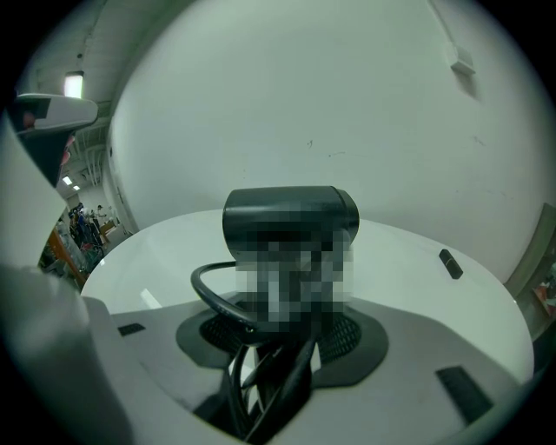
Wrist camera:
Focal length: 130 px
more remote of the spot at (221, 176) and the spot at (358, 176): spot at (221, 176)
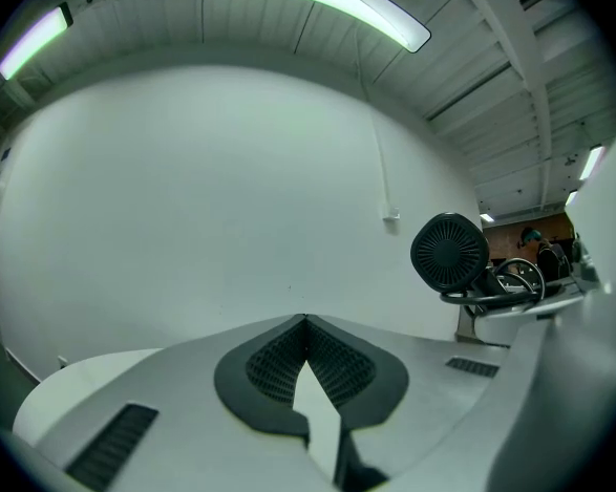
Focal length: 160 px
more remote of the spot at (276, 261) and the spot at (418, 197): spot at (418, 197)
